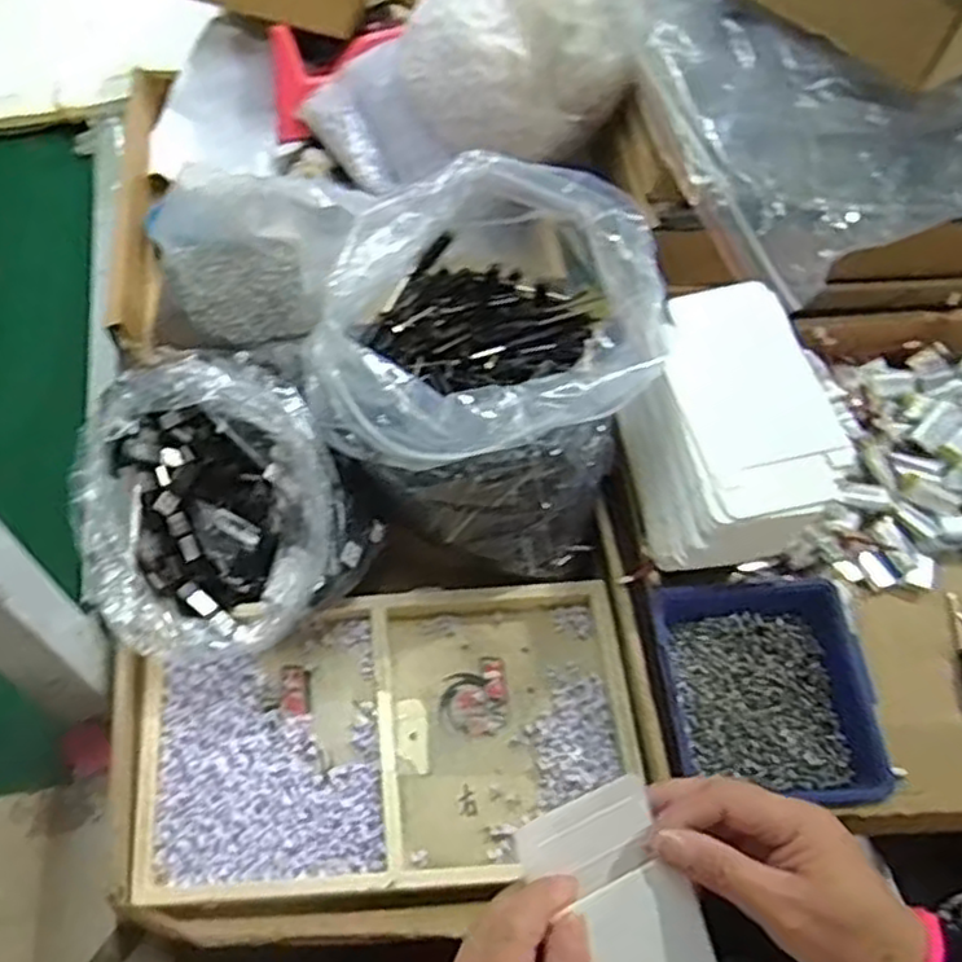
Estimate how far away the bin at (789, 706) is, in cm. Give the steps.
Edge pixels: (651, 592), (894, 790)
True size ~ 20.0 cm
Size in the image = sqrt((894 - 651)**2 + (790 - 592)**2) = 313 px
Focal length ~ 850 px
Depth = focal length * true size / size in the image = 850 * 20.0 / 313 = 54.3 cm
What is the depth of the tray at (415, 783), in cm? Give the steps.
Edge pixels: (111, 777), (656, 737)
True size ~ 36.2 cm
Size in the image = sqrt((656 - 111)**2 + (777 - 737)**2) = 546 px
Depth = focal length * true size / size in the image = 850 * 36.2 / 546 = 56.4 cm
